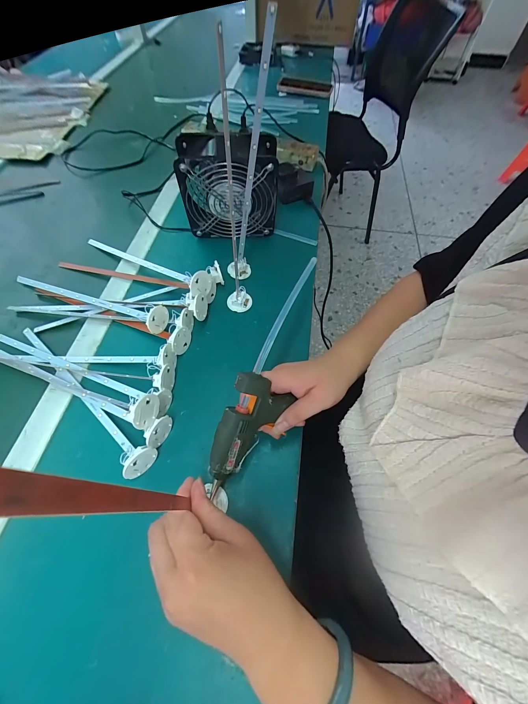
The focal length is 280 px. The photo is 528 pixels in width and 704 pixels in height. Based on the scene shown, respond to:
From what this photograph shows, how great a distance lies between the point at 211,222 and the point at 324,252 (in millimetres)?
1136

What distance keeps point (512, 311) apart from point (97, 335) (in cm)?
45.9

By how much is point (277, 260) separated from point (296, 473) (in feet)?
1.146

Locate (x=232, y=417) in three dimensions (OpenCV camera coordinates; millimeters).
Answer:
(-31, 64, 270)

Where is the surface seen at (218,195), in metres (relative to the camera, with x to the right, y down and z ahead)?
(-0.068, -0.237, 0.419)

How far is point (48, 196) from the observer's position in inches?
21.97

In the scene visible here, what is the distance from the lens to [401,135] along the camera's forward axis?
3.594 feet

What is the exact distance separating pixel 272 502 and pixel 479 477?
0.694 feet

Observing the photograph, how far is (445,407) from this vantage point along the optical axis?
0.198 meters

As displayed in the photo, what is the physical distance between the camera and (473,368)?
17.4 centimetres

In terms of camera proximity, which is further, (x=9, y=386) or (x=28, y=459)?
(x=9, y=386)

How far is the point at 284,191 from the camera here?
544 mm

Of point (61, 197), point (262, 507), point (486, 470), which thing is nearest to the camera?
point (486, 470)

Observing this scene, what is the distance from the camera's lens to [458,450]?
182 millimetres

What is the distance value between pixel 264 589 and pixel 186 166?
0.464 m

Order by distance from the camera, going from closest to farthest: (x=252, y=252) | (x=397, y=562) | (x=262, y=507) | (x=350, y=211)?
(x=397, y=562) < (x=262, y=507) < (x=252, y=252) < (x=350, y=211)

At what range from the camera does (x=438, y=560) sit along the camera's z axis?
0.549 feet

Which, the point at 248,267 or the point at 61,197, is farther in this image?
the point at 61,197

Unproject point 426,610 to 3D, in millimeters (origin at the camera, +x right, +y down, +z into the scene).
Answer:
(99, 157, 168)

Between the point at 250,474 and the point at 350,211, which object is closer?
the point at 250,474

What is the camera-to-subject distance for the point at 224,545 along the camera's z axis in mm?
202

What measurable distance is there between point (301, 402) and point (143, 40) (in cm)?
123.6

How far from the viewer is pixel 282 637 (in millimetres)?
185
